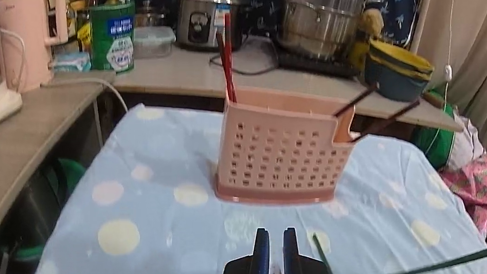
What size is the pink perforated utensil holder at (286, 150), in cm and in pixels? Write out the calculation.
Real size ≈ 15.7 cm
Opposite edges: (279, 203), (293, 93)
Size in the image = √((293 − 279)² + (203 − 93)²) = 111 px
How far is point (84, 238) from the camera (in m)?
0.282
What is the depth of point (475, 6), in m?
0.904
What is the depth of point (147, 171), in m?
0.399
